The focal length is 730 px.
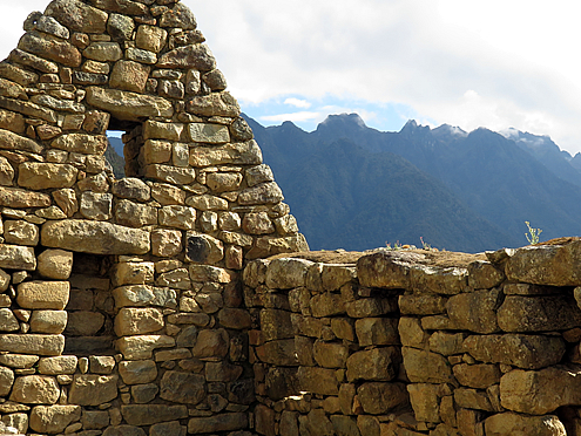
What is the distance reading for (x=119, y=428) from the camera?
23.6 ft

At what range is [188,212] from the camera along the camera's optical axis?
775 cm

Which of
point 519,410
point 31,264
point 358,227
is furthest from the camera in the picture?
point 358,227

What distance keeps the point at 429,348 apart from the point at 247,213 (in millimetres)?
3037

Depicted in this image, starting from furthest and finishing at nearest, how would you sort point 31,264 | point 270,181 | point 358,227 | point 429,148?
1. point 429,148
2. point 358,227
3. point 270,181
4. point 31,264

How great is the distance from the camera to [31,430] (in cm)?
680

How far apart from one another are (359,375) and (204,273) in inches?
89.0

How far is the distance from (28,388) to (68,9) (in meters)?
3.74

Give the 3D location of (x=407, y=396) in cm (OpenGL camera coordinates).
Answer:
(100, -152, -616)

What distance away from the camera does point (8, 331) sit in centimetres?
676

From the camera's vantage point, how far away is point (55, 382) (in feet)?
22.8

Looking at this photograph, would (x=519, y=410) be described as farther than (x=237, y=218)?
No

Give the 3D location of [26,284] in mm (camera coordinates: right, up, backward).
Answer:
(-2462, -619, -6869)

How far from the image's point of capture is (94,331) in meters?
7.49

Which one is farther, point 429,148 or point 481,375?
point 429,148

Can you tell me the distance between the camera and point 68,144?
7283mm

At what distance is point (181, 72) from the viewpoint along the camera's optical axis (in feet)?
26.1

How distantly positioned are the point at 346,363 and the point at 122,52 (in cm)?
396

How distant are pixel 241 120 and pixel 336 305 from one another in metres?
2.68

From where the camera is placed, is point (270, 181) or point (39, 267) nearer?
point (39, 267)

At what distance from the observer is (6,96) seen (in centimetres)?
706

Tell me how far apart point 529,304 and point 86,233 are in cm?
432

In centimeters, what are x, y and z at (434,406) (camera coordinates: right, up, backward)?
(111, -144, -556)
